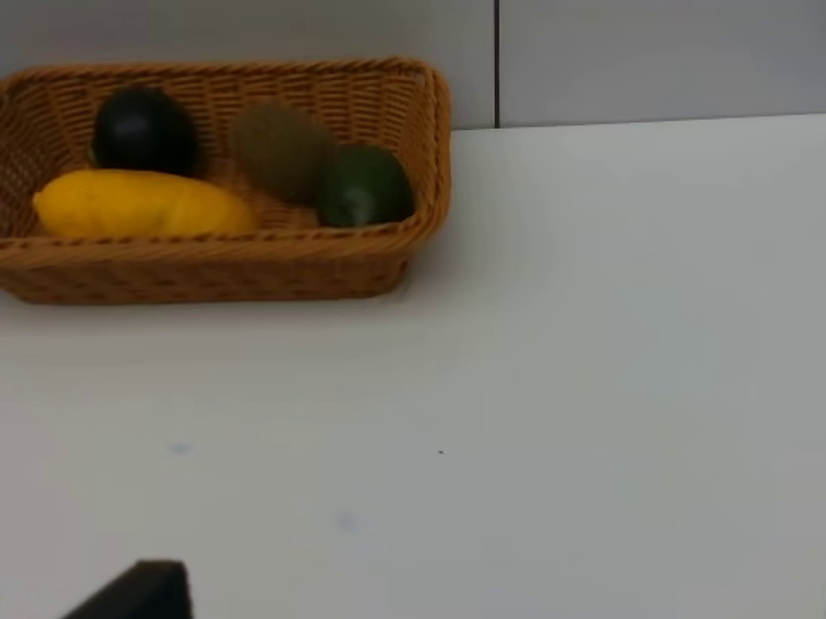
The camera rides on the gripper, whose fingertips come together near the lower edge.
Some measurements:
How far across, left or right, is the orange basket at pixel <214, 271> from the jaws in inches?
5.7 in left.
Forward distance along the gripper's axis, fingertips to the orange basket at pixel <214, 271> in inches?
14.5 in.
